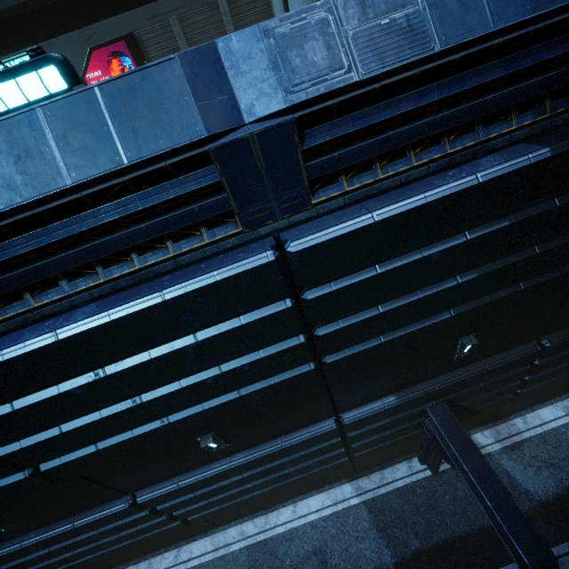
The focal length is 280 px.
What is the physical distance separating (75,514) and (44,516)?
0.66m

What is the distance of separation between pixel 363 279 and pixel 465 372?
18.5 ft

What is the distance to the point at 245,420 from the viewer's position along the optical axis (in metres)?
6.73

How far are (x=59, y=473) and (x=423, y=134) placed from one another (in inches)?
349

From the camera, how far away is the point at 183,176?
3359 mm

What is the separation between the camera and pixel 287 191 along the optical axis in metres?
3.71

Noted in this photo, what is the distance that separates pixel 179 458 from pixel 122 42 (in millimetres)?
14029

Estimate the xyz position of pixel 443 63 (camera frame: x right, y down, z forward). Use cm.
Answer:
(186, -259, 334)

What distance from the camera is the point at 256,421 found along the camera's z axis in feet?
22.6

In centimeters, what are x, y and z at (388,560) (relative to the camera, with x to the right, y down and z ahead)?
(359, 949, 978)

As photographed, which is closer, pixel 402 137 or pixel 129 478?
pixel 402 137

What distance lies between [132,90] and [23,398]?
470cm

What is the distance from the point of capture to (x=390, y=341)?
5.73m

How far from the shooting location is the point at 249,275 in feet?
12.6

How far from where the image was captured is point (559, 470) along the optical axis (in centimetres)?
1027

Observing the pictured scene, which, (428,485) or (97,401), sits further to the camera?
(428,485)

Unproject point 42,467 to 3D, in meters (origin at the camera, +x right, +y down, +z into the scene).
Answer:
(-4.76, 3.59, 5.59)

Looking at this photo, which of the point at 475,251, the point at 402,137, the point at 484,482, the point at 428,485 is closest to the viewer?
the point at 402,137

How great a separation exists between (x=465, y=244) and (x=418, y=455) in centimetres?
1008

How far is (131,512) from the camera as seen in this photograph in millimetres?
7945

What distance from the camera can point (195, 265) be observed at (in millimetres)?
4020

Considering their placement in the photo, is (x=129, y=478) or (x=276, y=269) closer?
(x=276, y=269)

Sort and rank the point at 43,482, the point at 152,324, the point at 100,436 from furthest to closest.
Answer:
the point at 43,482
the point at 100,436
the point at 152,324
